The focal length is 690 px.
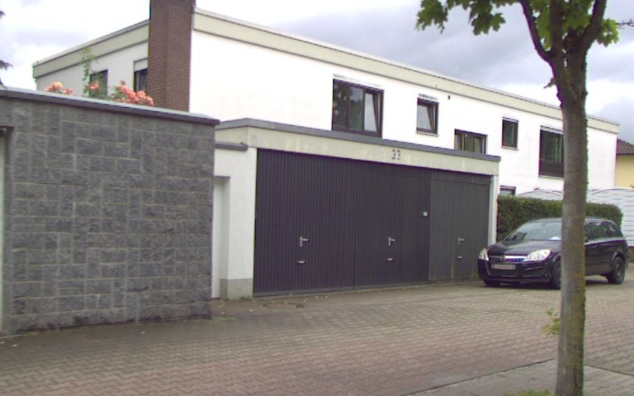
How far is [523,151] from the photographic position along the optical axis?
98.7ft

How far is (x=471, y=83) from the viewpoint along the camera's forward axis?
89.0 feet

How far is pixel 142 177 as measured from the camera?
7.62 metres

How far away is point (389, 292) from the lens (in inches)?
499

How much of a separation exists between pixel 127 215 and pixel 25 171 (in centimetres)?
121

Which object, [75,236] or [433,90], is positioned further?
[433,90]

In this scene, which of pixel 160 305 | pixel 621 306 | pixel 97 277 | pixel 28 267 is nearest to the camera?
pixel 28 267

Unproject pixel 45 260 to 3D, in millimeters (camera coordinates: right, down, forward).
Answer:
(-2782, 613, 6823)

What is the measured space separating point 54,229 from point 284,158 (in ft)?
19.3

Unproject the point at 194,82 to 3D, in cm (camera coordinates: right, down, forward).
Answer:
(-327, -295, 1813)

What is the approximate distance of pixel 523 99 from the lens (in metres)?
30.0

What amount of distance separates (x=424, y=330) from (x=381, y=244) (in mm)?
5912

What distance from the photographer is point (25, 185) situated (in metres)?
6.67

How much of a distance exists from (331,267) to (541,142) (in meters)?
20.8

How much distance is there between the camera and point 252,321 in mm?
8175

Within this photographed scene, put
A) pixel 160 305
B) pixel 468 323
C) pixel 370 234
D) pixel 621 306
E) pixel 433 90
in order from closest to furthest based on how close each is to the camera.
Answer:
1. pixel 160 305
2. pixel 468 323
3. pixel 621 306
4. pixel 370 234
5. pixel 433 90

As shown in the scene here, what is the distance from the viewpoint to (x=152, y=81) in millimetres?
18068

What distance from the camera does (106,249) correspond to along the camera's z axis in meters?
7.31

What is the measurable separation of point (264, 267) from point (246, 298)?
0.79 m

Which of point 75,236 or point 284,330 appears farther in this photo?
point 284,330

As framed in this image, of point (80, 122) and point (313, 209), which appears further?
point (313, 209)

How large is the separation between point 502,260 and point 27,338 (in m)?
10.3

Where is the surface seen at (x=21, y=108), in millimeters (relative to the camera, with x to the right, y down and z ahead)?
(-2946, -862, 6684)
